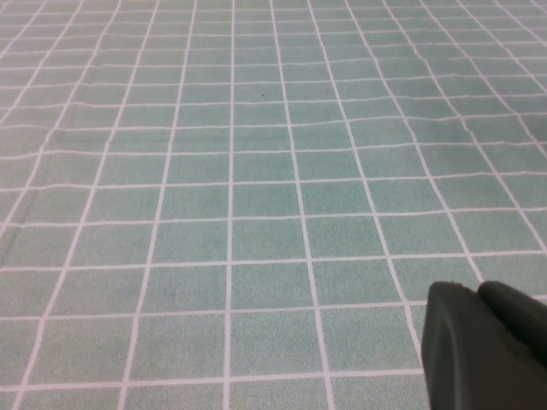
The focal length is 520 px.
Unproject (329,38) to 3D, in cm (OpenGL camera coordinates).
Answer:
(6.1, 18.7, -54.4)

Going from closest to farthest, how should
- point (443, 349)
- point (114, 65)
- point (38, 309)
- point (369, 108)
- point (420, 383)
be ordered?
point (443, 349) < point (420, 383) < point (38, 309) < point (369, 108) < point (114, 65)

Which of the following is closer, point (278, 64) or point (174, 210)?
point (174, 210)

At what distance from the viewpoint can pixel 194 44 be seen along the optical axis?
528 millimetres

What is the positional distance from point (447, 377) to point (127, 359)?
21.1 cm

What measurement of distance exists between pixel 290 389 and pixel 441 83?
1.104ft

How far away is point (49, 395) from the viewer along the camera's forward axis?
0.240m

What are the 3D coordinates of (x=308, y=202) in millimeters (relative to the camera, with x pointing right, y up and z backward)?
(25, 10, -346)

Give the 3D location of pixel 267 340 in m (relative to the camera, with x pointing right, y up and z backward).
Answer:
(-0.002, -0.063, -0.263)

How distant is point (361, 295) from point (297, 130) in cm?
17.1

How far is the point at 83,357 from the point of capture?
0.255 metres

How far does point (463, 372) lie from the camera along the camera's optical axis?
73 mm

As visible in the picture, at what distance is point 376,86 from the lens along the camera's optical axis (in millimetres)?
465

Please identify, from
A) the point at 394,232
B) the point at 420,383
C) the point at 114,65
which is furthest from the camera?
the point at 114,65

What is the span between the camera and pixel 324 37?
54.6cm

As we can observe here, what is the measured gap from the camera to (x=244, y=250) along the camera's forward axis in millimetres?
311

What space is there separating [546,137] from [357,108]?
14.7cm

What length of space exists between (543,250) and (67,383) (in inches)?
10.74

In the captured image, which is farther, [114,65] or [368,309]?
[114,65]

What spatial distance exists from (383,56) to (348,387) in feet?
1.199

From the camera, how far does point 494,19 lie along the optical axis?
1.920 ft

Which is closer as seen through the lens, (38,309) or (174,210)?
(38,309)

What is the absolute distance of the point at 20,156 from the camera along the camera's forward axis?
1.249 feet
